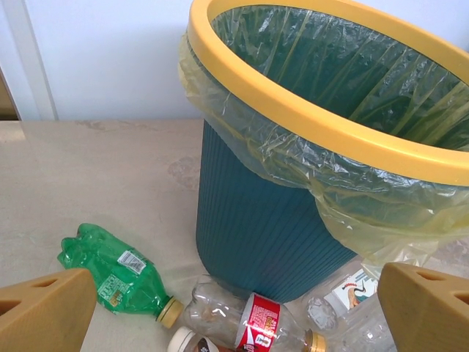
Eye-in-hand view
Which direction, as seen by the camera, would carry the green bottle at (x=118, y=275) away from the red-label bottle at (x=256, y=323) rather than toward it: right or left?
left
Which word wrongly describes where the red-label bottle at (x=256, y=323) is relative to the green bottle at (x=118, y=275), left or right?
left
